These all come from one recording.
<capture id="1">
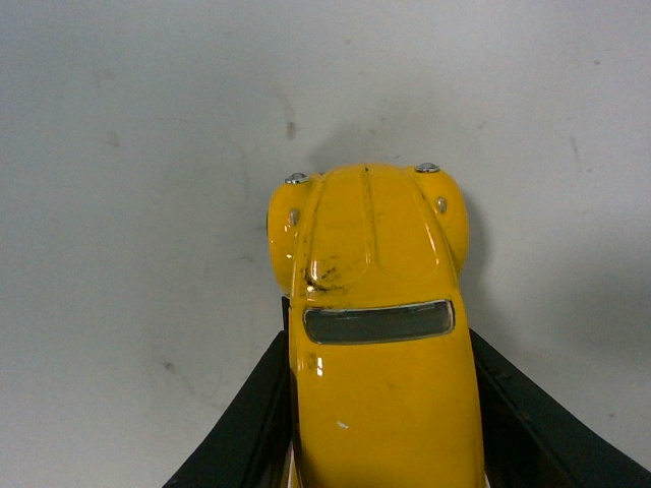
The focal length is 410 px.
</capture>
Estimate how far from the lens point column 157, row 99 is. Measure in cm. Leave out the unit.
11.8
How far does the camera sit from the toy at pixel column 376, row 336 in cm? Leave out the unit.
7.8
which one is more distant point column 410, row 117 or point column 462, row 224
point column 410, row 117
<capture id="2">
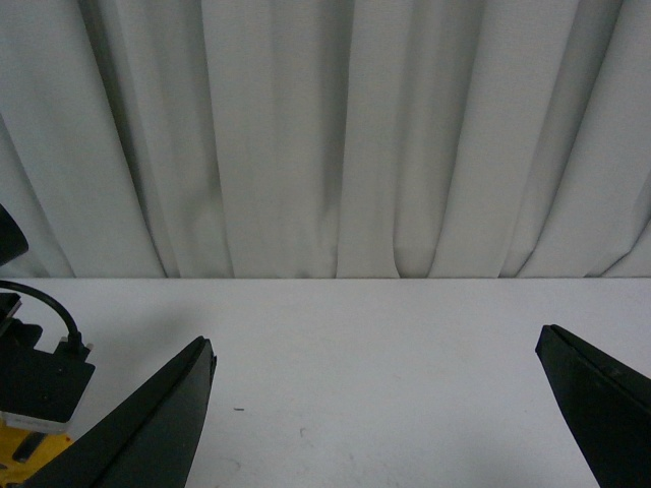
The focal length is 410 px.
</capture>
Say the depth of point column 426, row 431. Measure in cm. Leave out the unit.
35.1
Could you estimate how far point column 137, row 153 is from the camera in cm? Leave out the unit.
45.0
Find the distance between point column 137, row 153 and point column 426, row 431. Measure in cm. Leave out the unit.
41.2
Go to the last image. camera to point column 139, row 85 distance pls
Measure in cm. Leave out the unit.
39.0
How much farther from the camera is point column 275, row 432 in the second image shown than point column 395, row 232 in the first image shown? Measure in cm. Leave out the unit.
26.3
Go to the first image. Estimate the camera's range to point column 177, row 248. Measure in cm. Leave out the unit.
11.3
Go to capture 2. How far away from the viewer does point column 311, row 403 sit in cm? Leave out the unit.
37.6
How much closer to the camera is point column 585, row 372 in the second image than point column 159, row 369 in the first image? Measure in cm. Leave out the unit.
2.6
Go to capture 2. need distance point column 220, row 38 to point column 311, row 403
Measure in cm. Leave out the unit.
34.2
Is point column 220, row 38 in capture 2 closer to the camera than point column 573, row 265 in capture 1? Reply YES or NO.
NO
